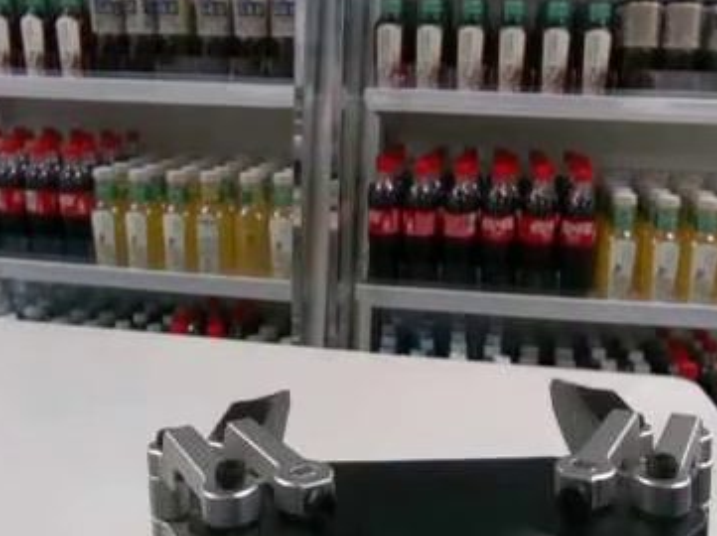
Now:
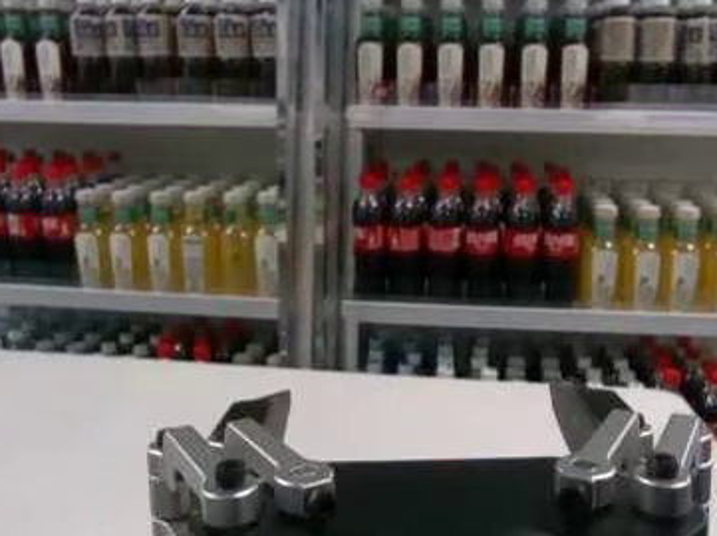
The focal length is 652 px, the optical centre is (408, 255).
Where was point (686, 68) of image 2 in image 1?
[711, 55]
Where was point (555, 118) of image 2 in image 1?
[575, 104]
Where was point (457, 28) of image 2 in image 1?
[478, 11]
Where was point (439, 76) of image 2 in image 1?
[459, 59]
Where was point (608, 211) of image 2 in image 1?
[628, 200]
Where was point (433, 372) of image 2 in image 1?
[446, 358]
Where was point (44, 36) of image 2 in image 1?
[64, 13]
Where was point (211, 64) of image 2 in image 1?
[229, 43]
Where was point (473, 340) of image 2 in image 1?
[487, 327]
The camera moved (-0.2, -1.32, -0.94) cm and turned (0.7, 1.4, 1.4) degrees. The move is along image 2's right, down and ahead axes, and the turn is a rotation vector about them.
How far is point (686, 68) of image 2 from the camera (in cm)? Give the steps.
Same point in image 1: (711, 55)
Lens distortion: small
Corrected for the turn = (711, 55) rotated by (-0.7, -1.4, -1.4) degrees = (686, 59)
Disparity in y = 59 - 68 = -9 px, too small to triangulate
Depth: about 114.4 cm
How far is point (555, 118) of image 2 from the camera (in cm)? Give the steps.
Same point in image 1: (575, 104)
Lens distortion: small
Corrected for the turn = (575, 104) rotated by (-0.7, -1.4, -1.4) degrees = (554, 109)
Disparity in y = 109 - 118 = -9 px, too small to triangulate
Depth: about 113.8 cm
